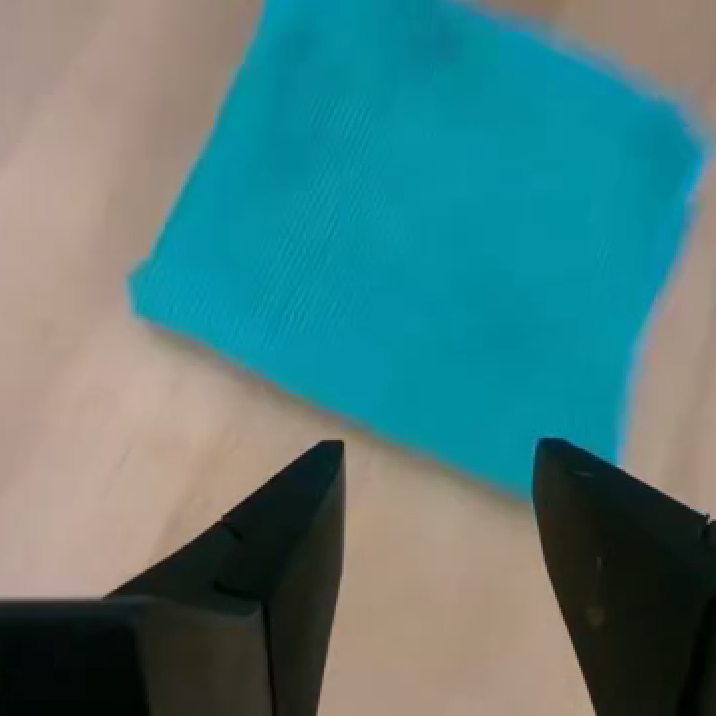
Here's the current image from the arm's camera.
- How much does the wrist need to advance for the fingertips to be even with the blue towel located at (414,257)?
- Close to 10.6 cm.
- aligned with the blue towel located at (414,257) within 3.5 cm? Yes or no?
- Yes
